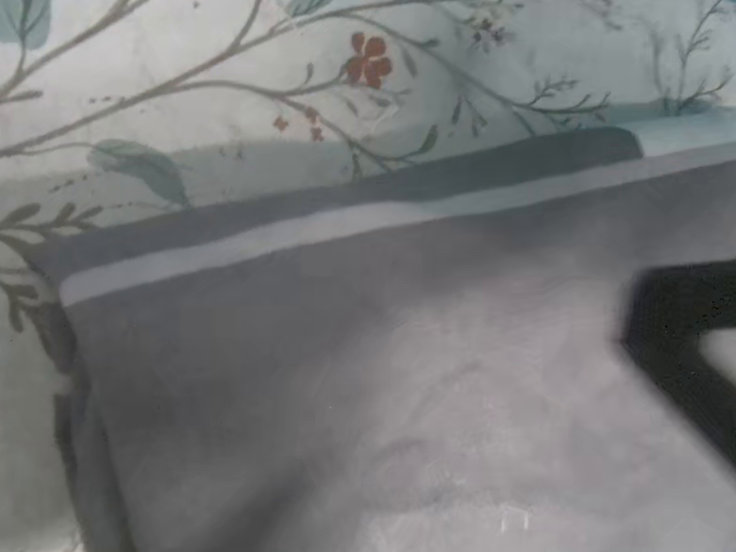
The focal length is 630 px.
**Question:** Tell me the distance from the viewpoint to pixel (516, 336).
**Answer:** approx. 17.7 cm

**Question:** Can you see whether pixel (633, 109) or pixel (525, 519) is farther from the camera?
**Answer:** pixel (633, 109)

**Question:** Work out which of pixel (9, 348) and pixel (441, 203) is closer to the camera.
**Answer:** pixel (9, 348)

